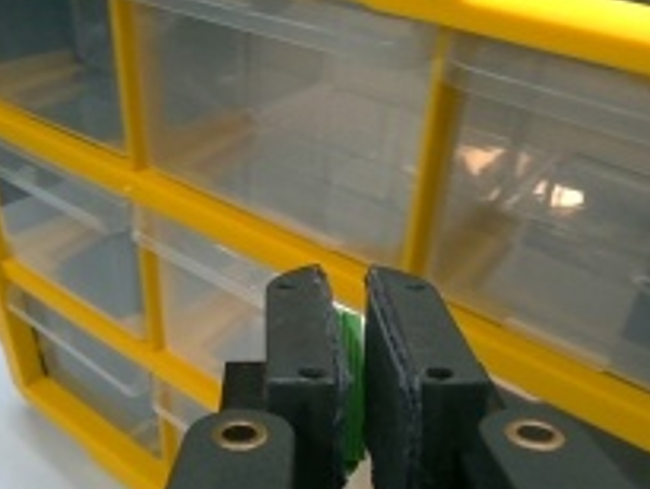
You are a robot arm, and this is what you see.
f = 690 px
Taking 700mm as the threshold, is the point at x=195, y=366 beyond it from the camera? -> No.
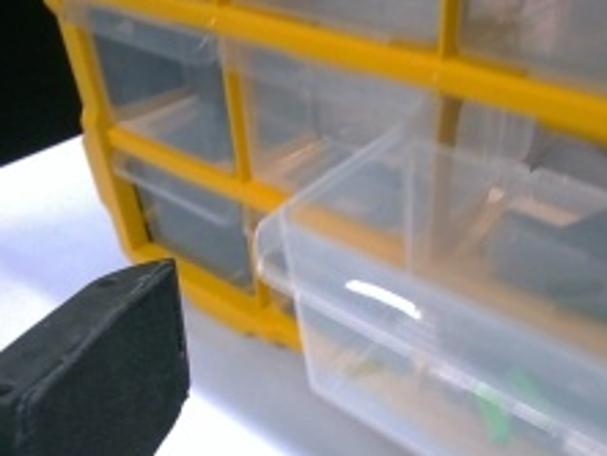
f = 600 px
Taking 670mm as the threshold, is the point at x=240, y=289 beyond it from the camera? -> No.
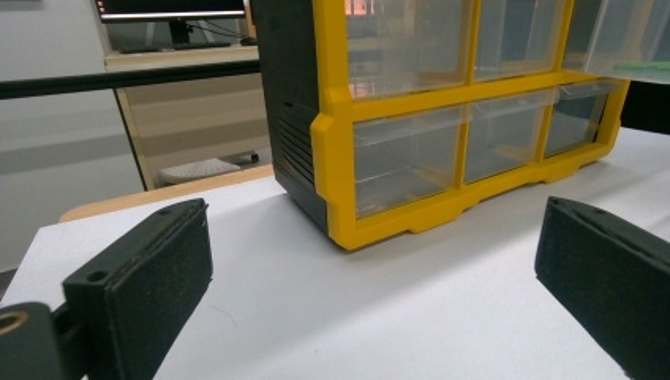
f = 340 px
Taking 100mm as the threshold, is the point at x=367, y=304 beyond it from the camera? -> Yes.
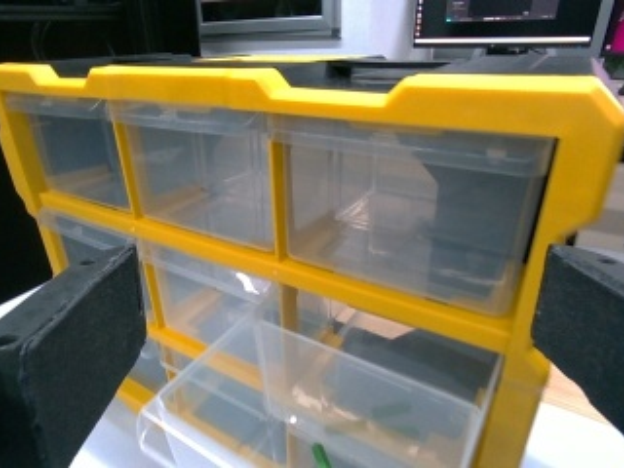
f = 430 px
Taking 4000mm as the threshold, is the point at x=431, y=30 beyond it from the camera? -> No.
